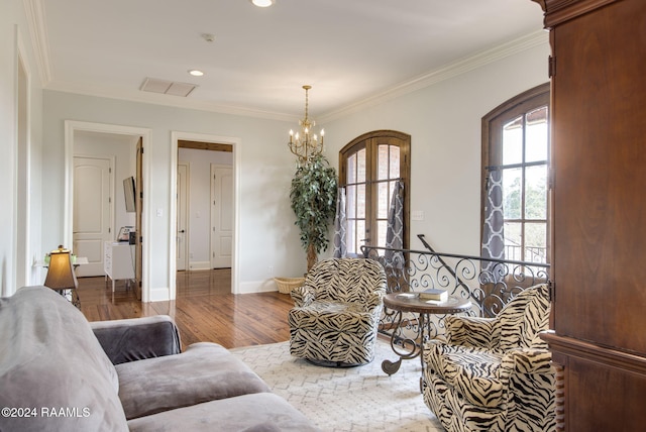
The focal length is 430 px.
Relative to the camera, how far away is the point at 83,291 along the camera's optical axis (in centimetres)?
667

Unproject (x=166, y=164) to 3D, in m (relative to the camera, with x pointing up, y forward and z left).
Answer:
(0.73, 5.98, 2.21)

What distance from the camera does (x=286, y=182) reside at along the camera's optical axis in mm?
6957

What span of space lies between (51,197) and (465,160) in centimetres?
488

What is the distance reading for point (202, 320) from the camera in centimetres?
488

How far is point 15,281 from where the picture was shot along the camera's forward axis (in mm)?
3172

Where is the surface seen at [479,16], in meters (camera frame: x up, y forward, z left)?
(1.60, 3.42, -1.26)

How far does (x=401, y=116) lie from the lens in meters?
5.26

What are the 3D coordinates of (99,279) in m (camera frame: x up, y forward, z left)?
(-1.18, 7.98, 4.20)

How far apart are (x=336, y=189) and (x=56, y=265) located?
160 inches

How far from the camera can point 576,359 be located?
1442mm

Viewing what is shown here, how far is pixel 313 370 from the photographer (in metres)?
3.30

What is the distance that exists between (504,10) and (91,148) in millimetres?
7661

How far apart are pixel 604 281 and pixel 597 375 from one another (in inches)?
12.6

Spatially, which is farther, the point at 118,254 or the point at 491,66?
the point at 118,254

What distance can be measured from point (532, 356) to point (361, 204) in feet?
13.8

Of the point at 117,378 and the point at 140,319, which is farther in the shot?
the point at 140,319

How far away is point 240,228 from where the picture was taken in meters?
6.56

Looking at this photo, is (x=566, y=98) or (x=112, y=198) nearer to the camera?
(x=566, y=98)

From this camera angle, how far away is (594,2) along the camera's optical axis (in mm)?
1383

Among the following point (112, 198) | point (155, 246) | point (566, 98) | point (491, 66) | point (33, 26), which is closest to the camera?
point (566, 98)

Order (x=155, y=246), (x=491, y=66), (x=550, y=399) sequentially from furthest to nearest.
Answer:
(x=155, y=246)
(x=491, y=66)
(x=550, y=399)

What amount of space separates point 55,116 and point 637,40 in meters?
5.86
